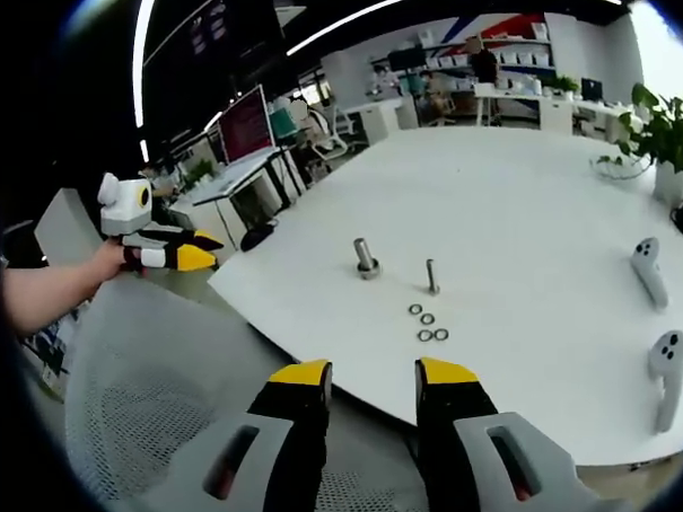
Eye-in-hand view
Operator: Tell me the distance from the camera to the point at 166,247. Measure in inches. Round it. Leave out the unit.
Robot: 9
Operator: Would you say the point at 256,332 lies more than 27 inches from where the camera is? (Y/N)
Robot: N
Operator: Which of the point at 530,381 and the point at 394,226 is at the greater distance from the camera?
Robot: point at 394,226
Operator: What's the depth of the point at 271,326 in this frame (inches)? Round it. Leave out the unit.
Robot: 15
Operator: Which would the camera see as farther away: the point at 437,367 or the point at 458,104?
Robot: point at 458,104
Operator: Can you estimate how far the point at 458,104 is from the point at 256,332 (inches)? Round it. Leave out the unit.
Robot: 211
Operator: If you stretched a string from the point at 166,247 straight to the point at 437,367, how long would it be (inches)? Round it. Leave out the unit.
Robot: 11
